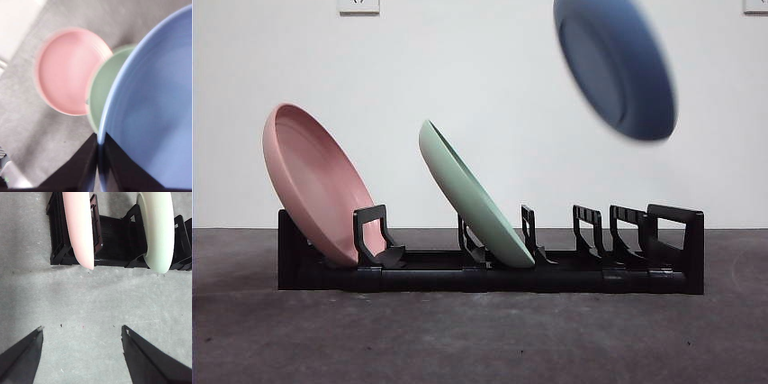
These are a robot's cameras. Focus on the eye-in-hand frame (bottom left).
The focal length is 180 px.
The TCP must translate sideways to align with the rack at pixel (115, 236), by 76 mm to the right.
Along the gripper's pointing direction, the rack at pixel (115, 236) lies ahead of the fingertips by 335 mm.
